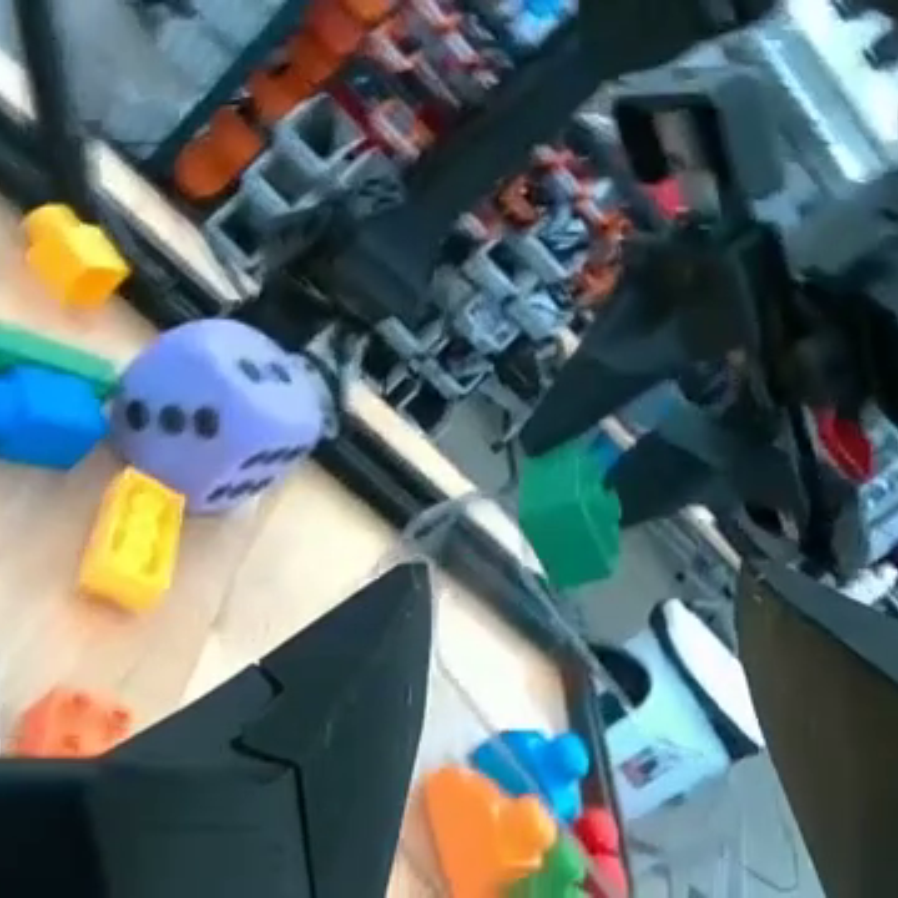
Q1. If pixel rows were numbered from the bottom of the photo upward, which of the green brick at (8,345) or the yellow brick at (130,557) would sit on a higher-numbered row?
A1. the green brick

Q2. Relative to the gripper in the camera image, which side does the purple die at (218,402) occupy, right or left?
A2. left

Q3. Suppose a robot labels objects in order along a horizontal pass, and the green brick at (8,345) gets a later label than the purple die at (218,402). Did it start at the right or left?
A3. right

